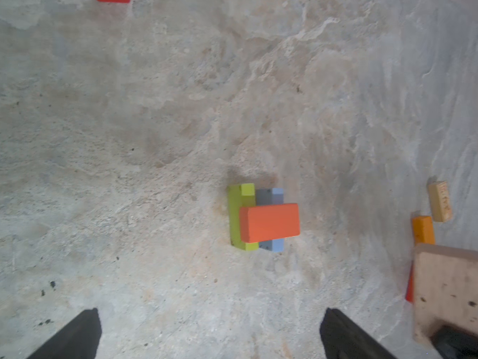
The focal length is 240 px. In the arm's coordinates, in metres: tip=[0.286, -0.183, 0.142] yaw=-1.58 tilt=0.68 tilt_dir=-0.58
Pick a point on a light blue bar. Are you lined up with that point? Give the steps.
Light blue bar: at (276, 246)
Where the gripper would land if lowered straight down: (149, 258)
Offset right in the picture ~ 0.121 m
Offset up in the picture ~ 0.006 m
Picture right, in the arm's axes = (cos(yaw), sin(yaw)) = (cos(-1.58), sin(-1.58)) = (-0.009, -1.000)
Picture up, in the arm's axes = (-sin(yaw), cos(yaw)) = (1.000, -0.009)
Move = offset right * picture right + offset up * picture up = 0.121 * (-0.009, -1.000) + 0.006 * (1.000, -0.009) = (0.005, -0.121) m
Target = tip + move = (0.286, -0.183) + (0.005, -0.121) = (0.291, -0.304) m
Length of the move = sqrt(0.005**2 + (-0.121)**2) = 0.121 m
Lined up (within 0.02 m)? 0.121 >= 0.02, so no
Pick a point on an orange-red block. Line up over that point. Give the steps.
Orange-red block: at (269, 221)
Where the gripper would land if lowered straight down: (149, 258)
Offset right in the picture ~ 0.101 m
Offset up in the picture ~ 0.031 m
Picture right, in the arm's axes = (cos(yaw), sin(yaw)) = (cos(-1.58), sin(-1.58)) = (-0.009, -1.000)
Picture up, in the arm's axes = (-sin(yaw), cos(yaw)) = (1.000, -0.009)
Move = offset right * picture right + offset up * picture up = 0.101 * (-0.009, -1.000) + 0.031 * (1.000, -0.009) = (0.030, -0.101) m
Target = tip + move = (0.286, -0.183) + (0.030, -0.101) = (0.316, -0.284) m
Length of the move = sqrt(0.030**2 + (-0.101)**2) = 0.105 m
Lined up before the move (within 0.02 m)? 0.105 >= 0.02, so no
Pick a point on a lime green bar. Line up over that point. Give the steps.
Lime green bar: at (233, 209)
Where the gripper would land if lowered straight down: (149, 258)
Offset right in the picture ~ 0.082 m
Offset up in the picture ~ 0.042 m
Picture right, in the arm's axes = (cos(yaw), sin(yaw)) = (cos(-1.58), sin(-1.58)) = (-0.009, -1.000)
Picture up, in the arm's axes = (-sin(yaw), cos(yaw)) = (1.000, -0.009)
Move = offset right * picture right + offset up * picture up = 0.082 * (-0.009, -1.000) + 0.042 * (1.000, -0.009) = (0.041, -0.082) m
Target = tip + move = (0.286, -0.183) + (0.041, -0.082) = (0.327, -0.265) m
Length of the move = sqrt(0.041**2 + (-0.082)**2) = 0.092 m
Lined up before the move (within 0.02 m)? 0.092 >= 0.02, so no
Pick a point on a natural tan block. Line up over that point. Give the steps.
Natural tan block: at (448, 290)
Where the gripper would land if lowered straight down: (149, 258)
Offset right in the picture ~ 0.146 m
Offset up in the picture ~ -0.003 m
Picture right, in the arm's axes = (cos(yaw), sin(yaw)) = (cos(-1.58), sin(-1.58)) = (-0.009, -1.000)
Picture up, in the arm's axes = (-sin(yaw), cos(yaw)) = (1.000, -0.009)
Move = offset right * picture right + offset up * picture up = 0.146 * (-0.009, -1.000) + (-0.003) * (1.000, -0.009) = (-0.004, -0.146) m
Target = tip + move = (0.286, -0.183) + (-0.004, -0.146) = (0.282, -0.329) m
Length of the move = sqrt((-0.004)**2 + (-0.146)**2) = 0.146 m
Lined up before the move (within 0.02 m)? 0.146 >= 0.02, so no
